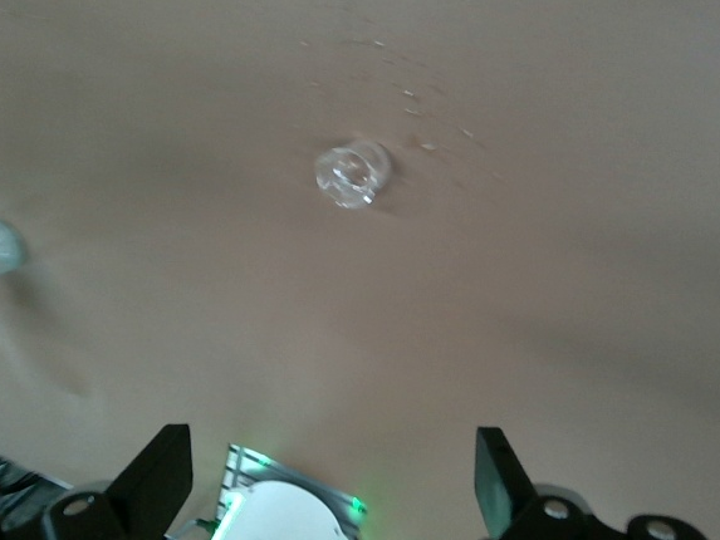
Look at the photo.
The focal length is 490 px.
Prompt: What's the depth to pixel <324, 386>? A rough figure will do.
Response: about 0.56 metres

Prompt: Checking: how far is pixel <638, 96> from my camera right now? A rough figure will do.
Response: about 0.36 metres

Prompt: how far is it pixel <82, 299> to pixel <647, 91>
A rough figure will do.
Response: about 0.65 metres

Prompt: Who is nearer to the camera, pixel <82, 299> or pixel <451, 93>?
Response: pixel <451, 93>

